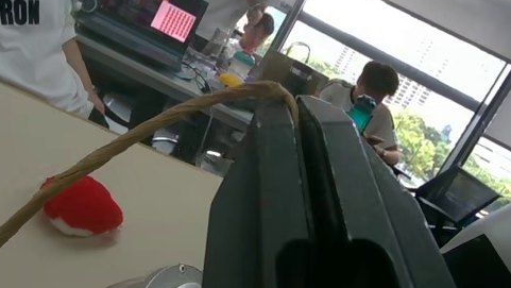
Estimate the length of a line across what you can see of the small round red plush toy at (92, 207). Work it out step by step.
Real size ≈ 5.6 cm
Endpoints: (59, 230), (111, 195)
Size in the image = √((111 - 59)² + (230 - 195)²) = 63 px
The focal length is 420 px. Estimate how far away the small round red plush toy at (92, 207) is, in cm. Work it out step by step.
Distance from the camera = focal length · real size / size in the image = 420 · 5.6 / 63 = 37.3 cm
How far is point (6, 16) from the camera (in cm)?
83.3
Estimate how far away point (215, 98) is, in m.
0.099
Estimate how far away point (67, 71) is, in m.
0.981
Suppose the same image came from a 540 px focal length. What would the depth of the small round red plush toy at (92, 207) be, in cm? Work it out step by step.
Distance from the camera = focal length · real size / size in the image = 540 · 5.6 / 63 = 48.0 cm
